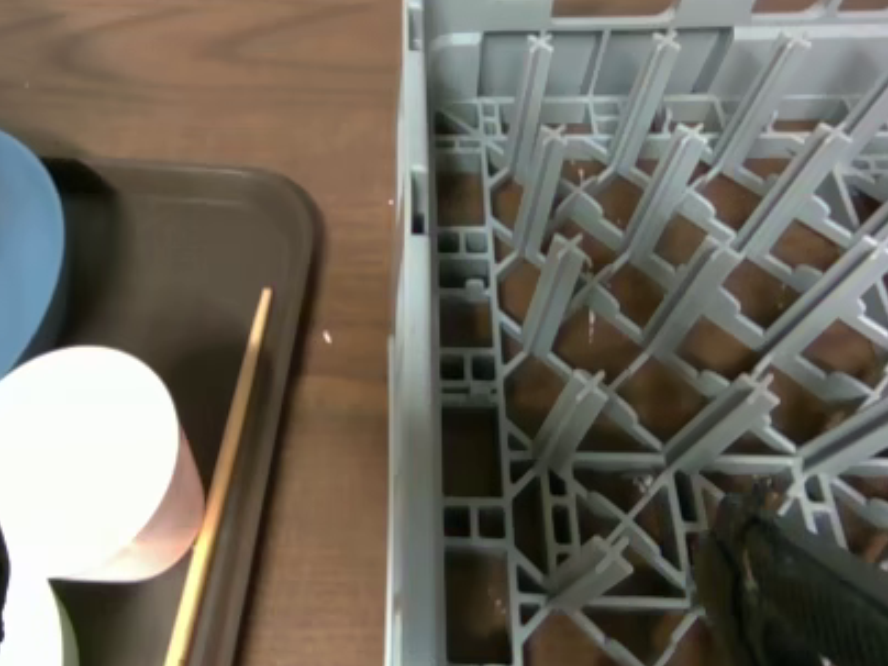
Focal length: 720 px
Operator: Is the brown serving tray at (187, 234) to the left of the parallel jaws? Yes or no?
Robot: Yes
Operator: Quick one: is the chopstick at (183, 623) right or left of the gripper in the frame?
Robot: Left
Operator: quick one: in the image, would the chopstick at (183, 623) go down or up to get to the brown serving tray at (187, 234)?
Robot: Up
